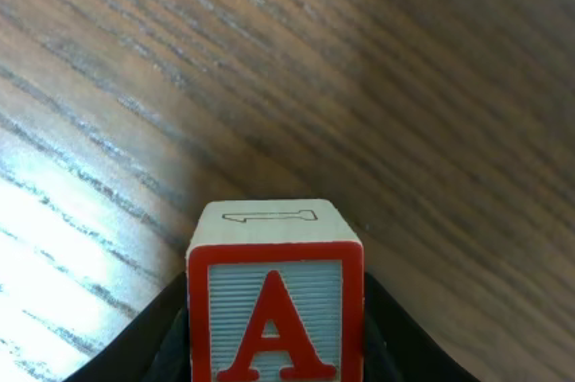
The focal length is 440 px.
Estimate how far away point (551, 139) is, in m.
0.11
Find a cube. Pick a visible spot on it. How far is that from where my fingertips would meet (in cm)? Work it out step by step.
Where the fingertips would meet: at (267, 296), depth ≈ 9.5 cm
Cube: at (275, 250), depth ≈ 7.3 cm
Ahead = object depth − fingertip depth = 7.3 − 9.5 = -2.2 cm
Right of the fingertips ≈ 0.2 cm
Down from the fingertips ≈ -1.6 cm
Total distance = √(ahead² + right² + down²) = √((-2.2)² + 0.2² + (-1.6)²) = 2.7 cm
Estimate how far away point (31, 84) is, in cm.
9.4
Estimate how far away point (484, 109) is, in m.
0.11
